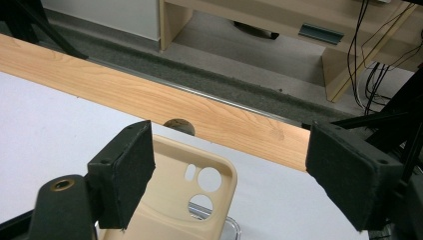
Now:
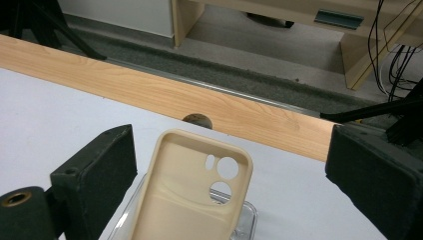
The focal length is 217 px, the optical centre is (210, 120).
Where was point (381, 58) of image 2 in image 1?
[359, 73]
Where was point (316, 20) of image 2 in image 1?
[300, 33]
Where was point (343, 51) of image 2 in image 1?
[324, 65]
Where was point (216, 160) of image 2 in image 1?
[198, 170]
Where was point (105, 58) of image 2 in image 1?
[86, 57]
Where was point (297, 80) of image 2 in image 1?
[281, 90]
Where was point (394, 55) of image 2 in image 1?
[370, 71]
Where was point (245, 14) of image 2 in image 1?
[233, 23]
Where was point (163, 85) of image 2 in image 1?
[144, 87]
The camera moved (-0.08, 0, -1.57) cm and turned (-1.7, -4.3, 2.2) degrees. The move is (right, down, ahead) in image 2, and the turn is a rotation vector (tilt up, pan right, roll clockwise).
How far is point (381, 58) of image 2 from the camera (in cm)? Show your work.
In image 1: (359, 73)
Lens distortion: small
Corrected for the turn = (359, 73) rotated by (1.7, 4.3, -2.2) degrees = (383, 57)
Parallax in x = 383 - 381 = 2 px, too small to triangulate
Depth ~ 113.9 cm
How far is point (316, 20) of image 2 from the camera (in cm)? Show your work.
In image 1: (300, 33)
Lens distortion: small
Corrected for the turn = (300, 33) rotated by (1.7, 4.3, -2.2) degrees = (317, 18)
Parallax in y = 18 - 20 = -2 px, too small to triangulate
Depth ~ 111.5 cm
